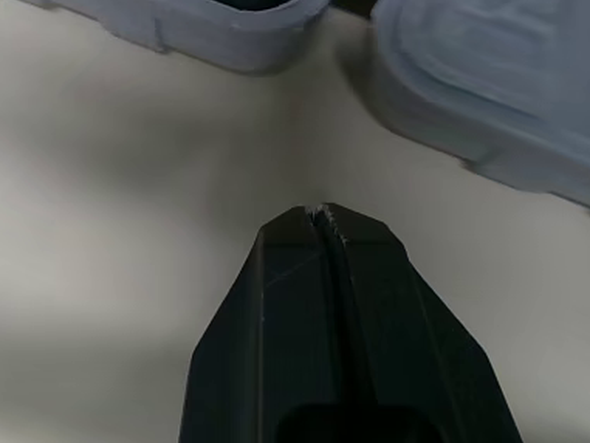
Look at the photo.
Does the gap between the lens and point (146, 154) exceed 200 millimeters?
no
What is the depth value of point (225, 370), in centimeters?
roughly 6.3 centimeters
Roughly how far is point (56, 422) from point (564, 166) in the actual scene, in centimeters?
roughly 9.3 centimeters
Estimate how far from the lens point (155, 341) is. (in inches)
roughly 4.0 inches
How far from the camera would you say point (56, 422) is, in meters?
roughly 0.096 meters
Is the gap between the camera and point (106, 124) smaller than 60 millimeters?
no
